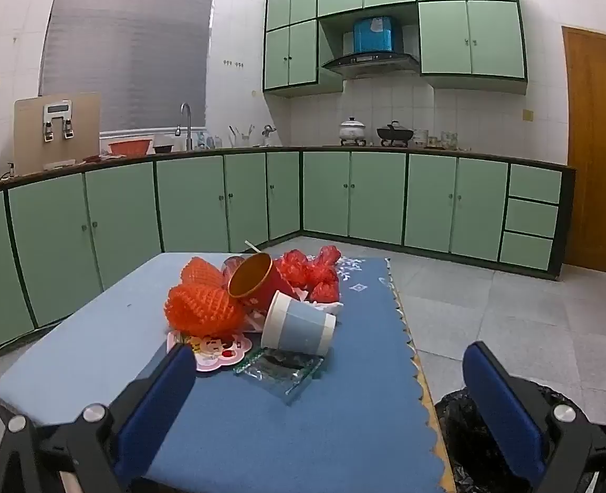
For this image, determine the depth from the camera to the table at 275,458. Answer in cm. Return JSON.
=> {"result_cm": 23.2}
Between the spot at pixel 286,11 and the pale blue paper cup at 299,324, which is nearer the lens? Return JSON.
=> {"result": "pale blue paper cup at 299,324"}
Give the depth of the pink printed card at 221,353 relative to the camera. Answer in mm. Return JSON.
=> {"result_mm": 370}
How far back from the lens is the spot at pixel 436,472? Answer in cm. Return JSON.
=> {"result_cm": 20.2}
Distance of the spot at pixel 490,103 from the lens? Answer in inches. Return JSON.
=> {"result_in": 85.0}
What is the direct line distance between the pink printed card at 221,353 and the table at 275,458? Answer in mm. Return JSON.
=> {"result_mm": 164}
